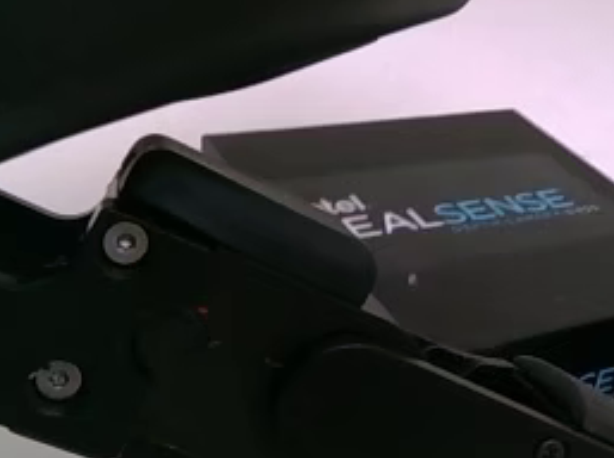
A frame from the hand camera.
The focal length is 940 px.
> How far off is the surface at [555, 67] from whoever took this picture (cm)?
35.1
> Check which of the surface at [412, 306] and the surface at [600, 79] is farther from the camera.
surface at [600, 79]
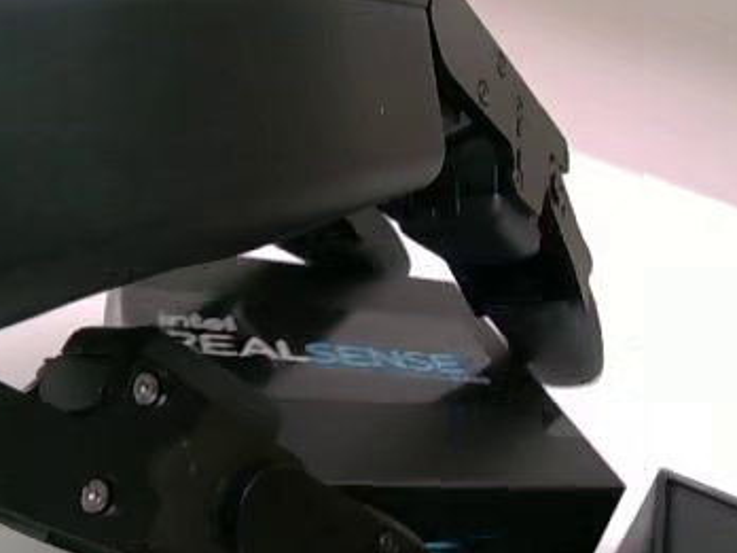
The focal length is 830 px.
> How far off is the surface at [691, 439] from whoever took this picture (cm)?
24.1
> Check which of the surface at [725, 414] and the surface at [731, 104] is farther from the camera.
surface at [731, 104]
